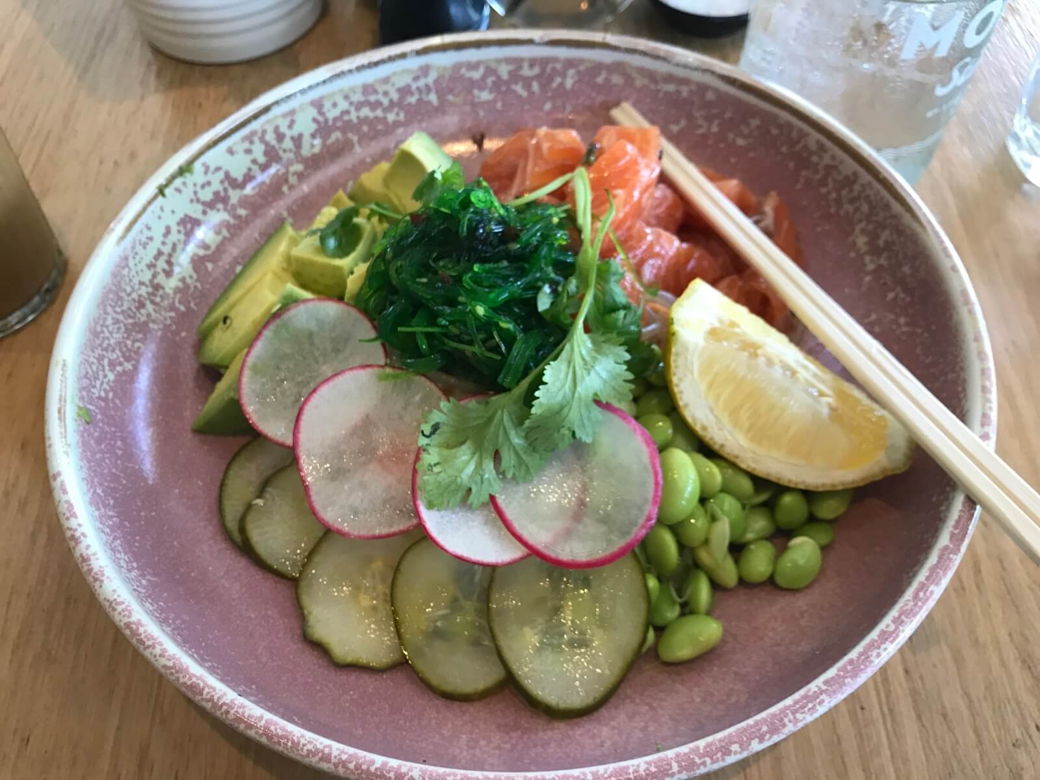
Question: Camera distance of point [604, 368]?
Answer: about 24.3 cm

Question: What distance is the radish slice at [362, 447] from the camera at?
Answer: about 25.0 cm

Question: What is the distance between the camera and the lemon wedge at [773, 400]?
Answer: about 25.3 cm

